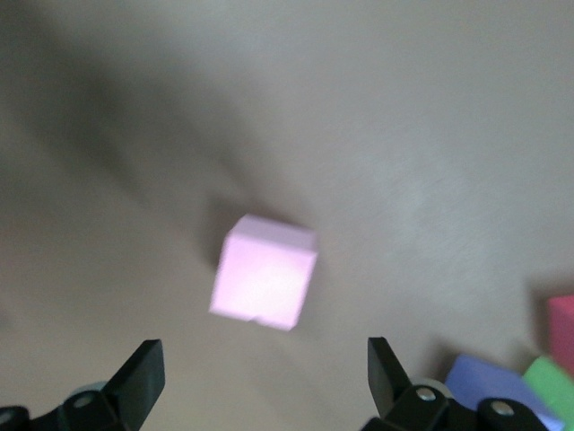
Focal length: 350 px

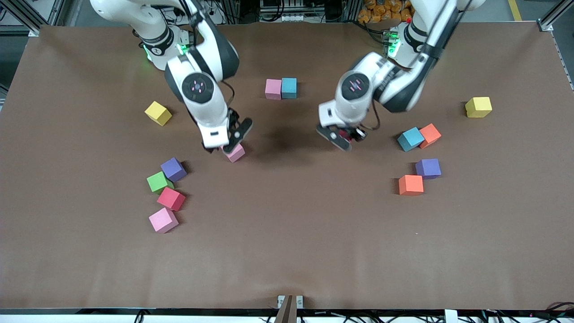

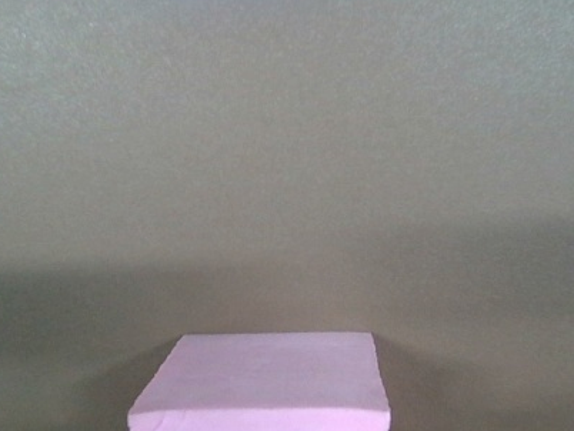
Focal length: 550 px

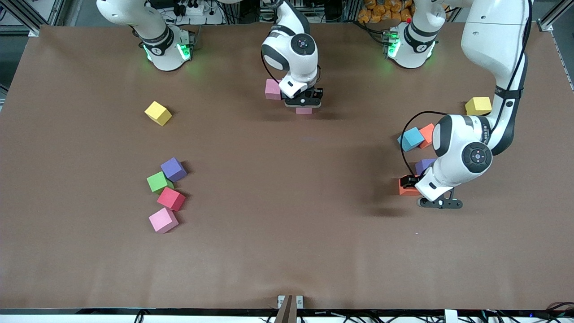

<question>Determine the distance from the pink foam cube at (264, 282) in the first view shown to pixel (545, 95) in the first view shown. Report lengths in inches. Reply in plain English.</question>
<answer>Straight-line distance, the pink foam cube at (264, 282) in the first view shown to pixel (545, 95) in the first view shown: 10.2in.</answer>
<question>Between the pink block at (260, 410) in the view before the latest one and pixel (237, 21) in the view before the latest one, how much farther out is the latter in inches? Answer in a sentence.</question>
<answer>Compared with the pink block at (260, 410) in the view before the latest one, pixel (237, 21) in the view before the latest one is farther from the lens by 2.0in.</answer>
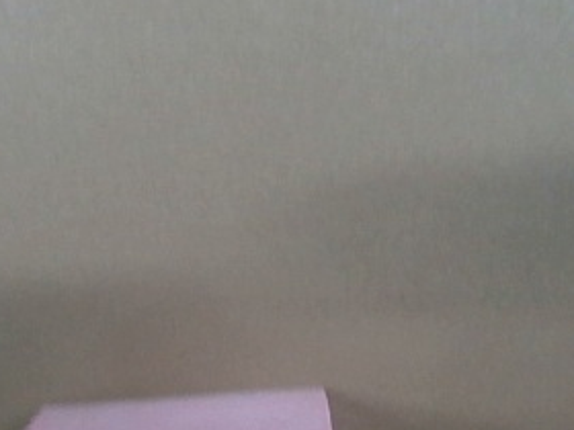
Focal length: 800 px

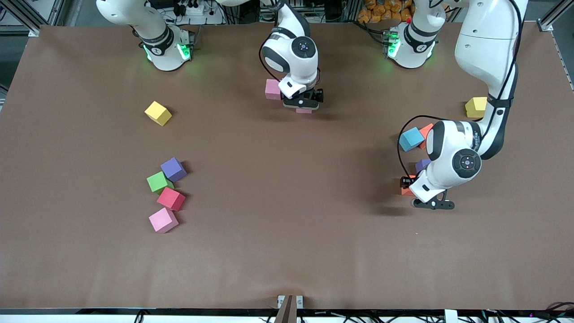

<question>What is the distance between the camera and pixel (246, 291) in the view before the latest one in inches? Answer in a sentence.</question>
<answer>Pixel (246, 291) in the view before the latest one has a depth from the camera of 6.6in.</answer>
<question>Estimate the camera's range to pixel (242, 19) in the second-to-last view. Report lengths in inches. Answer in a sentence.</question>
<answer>Along the camera's viewing axis, pixel (242, 19) in the second-to-last view is 6.3in out.</answer>
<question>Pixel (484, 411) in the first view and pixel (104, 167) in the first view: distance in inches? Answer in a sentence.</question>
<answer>The actual distance between pixel (484, 411) in the first view and pixel (104, 167) in the first view is close to 11.8in.</answer>
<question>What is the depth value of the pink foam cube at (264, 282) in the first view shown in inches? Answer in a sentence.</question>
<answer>By my estimate, the pink foam cube at (264, 282) in the first view shown is 9.7in from the camera.</answer>
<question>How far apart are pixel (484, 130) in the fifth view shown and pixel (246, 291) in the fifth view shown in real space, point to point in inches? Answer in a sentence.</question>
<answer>Taking depth into account, pixel (484, 130) in the fifth view shown and pixel (246, 291) in the fifth view shown are 2.3in apart.</answer>
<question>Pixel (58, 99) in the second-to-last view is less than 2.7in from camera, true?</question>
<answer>no</answer>
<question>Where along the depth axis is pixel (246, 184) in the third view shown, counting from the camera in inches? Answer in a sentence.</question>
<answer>Pixel (246, 184) in the third view shown has a depth from the camera of 6.9in.</answer>
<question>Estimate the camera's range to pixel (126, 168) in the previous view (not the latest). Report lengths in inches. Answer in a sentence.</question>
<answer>Measured from the camera, pixel (126, 168) in the previous view (not the latest) is 6.4in away.</answer>
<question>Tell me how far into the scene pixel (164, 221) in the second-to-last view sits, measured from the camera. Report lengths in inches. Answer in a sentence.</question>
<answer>The image puts pixel (164, 221) in the second-to-last view at a depth of 6.5in.</answer>
